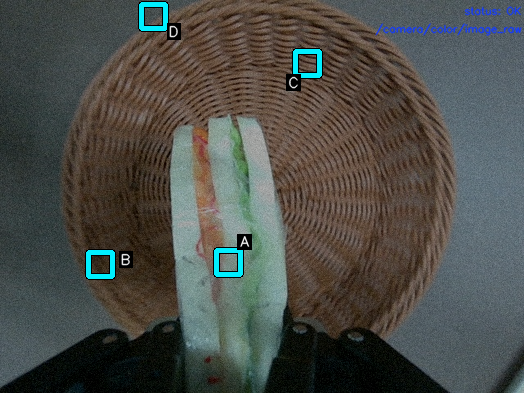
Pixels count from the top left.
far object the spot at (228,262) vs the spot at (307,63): the spot at (307,63)
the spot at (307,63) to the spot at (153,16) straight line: 13.7 cm
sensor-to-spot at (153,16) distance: 26.6 cm
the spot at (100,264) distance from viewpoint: 24.9 cm
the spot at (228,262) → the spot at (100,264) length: 16.9 cm
